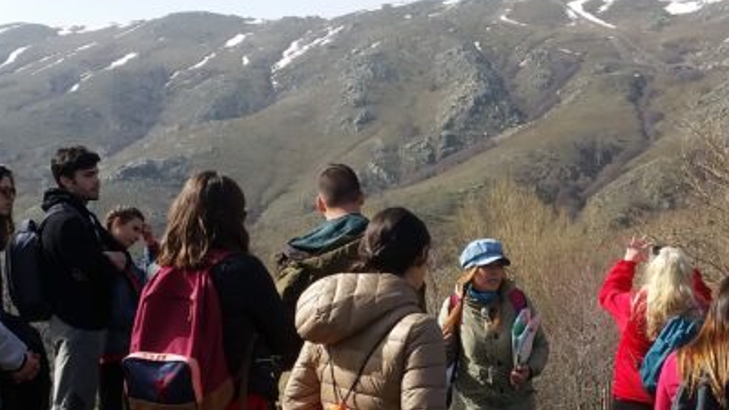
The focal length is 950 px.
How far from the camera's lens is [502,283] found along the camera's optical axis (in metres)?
6.32

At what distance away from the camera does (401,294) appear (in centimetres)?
385

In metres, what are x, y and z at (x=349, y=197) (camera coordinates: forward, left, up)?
(5.87, 0.09, 0.04)

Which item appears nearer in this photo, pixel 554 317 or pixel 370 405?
pixel 370 405

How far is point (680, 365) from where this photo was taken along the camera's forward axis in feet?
13.6

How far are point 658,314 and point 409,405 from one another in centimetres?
240

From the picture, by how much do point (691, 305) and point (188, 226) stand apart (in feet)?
9.64

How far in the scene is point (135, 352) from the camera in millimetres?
4399

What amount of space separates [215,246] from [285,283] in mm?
1413

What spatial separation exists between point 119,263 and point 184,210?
8.54 ft

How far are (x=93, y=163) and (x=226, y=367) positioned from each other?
309cm

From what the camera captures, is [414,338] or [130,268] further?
[130,268]

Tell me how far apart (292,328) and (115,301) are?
2.93m

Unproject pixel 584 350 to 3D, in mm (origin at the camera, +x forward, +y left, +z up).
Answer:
(49703, -11660, -7746)

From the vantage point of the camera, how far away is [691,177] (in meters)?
32.1

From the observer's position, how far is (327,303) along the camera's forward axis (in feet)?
12.6

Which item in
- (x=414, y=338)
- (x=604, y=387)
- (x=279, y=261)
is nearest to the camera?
(x=414, y=338)

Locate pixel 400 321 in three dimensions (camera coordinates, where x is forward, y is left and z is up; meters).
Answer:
(3.79, -0.14, -0.47)

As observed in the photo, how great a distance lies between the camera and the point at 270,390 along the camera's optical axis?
4589 mm

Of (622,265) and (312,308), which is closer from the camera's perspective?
(312,308)

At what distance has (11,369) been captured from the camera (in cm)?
455

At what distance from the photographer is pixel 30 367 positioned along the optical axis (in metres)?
4.66

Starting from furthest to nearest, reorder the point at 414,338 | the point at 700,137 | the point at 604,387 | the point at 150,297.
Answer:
the point at 604,387, the point at 700,137, the point at 150,297, the point at 414,338
